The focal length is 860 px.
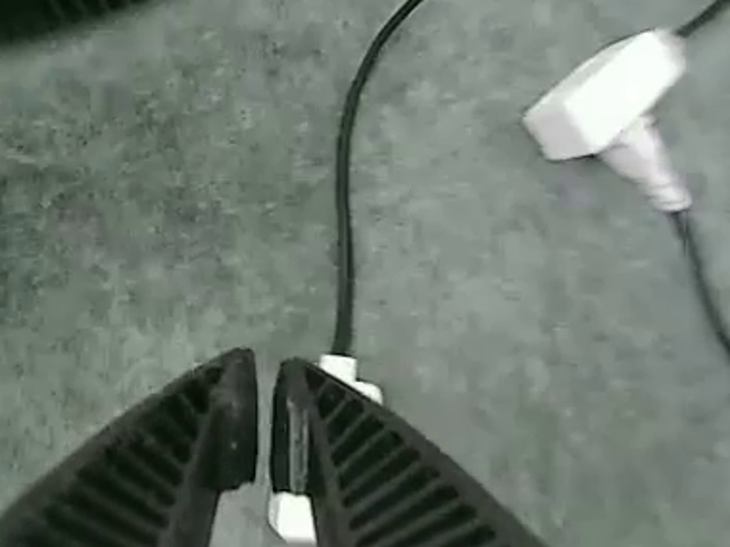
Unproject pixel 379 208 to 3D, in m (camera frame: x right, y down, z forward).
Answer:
(0.005, -0.022, 0.287)

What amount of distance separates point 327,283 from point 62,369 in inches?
3.38

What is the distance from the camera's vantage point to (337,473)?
107 millimetres

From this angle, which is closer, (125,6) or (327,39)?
(125,6)

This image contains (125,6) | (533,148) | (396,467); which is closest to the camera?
(396,467)

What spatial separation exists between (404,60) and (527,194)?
2.48 inches

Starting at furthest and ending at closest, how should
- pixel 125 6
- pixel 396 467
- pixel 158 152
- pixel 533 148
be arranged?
pixel 533 148
pixel 158 152
pixel 125 6
pixel 396 467

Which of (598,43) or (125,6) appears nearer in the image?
(125,6)

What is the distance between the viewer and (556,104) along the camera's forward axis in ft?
0.93

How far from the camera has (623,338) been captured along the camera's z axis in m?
0.31

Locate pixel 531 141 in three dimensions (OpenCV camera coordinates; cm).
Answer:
(5.8, -4.6, 30.3)

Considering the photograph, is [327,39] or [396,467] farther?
[327,39]

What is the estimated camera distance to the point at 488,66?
0.30m

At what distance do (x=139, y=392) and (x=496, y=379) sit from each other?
119mm

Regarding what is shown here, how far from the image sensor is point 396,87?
0.949 feet

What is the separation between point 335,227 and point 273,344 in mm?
43

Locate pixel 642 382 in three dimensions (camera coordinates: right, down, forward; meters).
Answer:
(0.099, 0.039, 0.314)

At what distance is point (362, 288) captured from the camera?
28.5 cm

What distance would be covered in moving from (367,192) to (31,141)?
10.6 cm

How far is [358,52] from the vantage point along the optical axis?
0.937ft

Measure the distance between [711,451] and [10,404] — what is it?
0.791 ft

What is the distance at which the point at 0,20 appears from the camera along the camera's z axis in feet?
0.41

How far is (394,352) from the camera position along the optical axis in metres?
0.29
